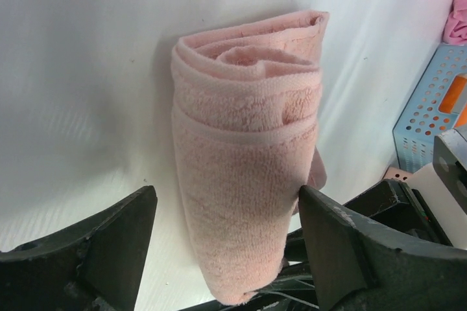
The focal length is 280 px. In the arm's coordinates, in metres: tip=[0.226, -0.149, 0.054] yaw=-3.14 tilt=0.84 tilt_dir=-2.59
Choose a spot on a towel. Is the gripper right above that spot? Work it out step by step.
Towel: pixel (249, 184)
Going straight down, the gripper lands at: (226, 191)
Error right in the picture ≈ 0.003 m
Error up in the picture ≈ 0.009 m
Picture right, in the arm's axes = (cos(yaw), sin(yaw)) = (cos(-3.14), sin(-3.14)) = (-1.000, -0.002)
Picture up, in the arm's axes = (-sin(yaw), cos(yaw)) = (0.002, -1.000)
Move = error right * picture right + error up * picture up = 0.003 * (-1.000, -0.002) + 0.009 * (0.002, -1.000) = (-0.003, -0.009) m
Goal = tip + move = (0.226, -0.149) + (-0.003, -0.009) = (0.223, -0.158) m
Distance to move = sqrt((-0.003)^2 + (-0.009)^2) = 0.009 m
Lined up (within 0.02 m)? 0.009 < 0.02, so yes
